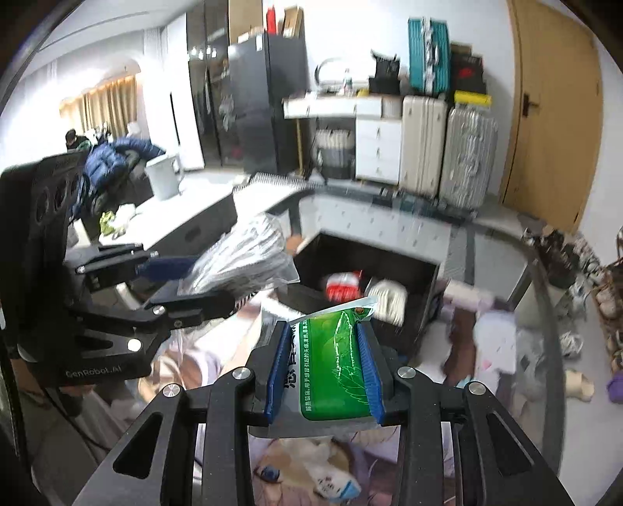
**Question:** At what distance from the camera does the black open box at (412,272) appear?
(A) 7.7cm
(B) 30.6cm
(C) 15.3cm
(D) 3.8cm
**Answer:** B

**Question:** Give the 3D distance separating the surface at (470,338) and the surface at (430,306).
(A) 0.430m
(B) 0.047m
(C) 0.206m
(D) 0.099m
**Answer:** D

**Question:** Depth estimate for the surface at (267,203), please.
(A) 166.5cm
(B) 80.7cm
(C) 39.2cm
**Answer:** A

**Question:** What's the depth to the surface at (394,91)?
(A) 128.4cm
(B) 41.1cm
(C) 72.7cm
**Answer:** A

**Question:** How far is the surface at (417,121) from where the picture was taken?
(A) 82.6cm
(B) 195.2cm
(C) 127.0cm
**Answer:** C

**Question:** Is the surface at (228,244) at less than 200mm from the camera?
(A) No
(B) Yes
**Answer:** B

